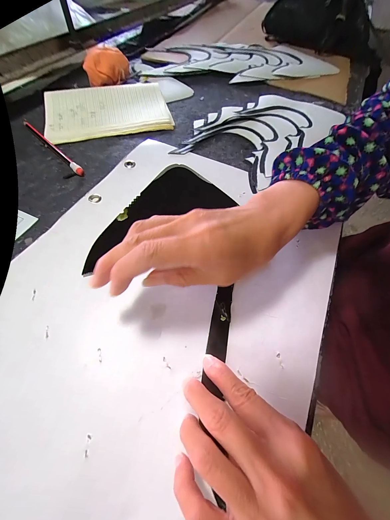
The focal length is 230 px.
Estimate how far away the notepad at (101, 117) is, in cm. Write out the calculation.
Opposite edges: (45, 121), (167, 104)
Physical span ≈ 21.9 cm
Apparent span = √((167 − 45)² + (121 − 104)²) = 123 px
Distance = focal length × physical span ÷ apparent span = 230 × 21.9 ÷ 123 = 41.0 cm
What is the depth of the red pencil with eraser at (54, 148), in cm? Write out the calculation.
Opposite edges: (23, 123), (84, 175)
Physical span ≈ 12.3 cm
Apparent span = √((84 − 23)² + (175 − 123)²) = 80 px
Distance = focal length × physical span ÷ apparent span = 230 × 12.3 ÷ 80 = 35.4 cm
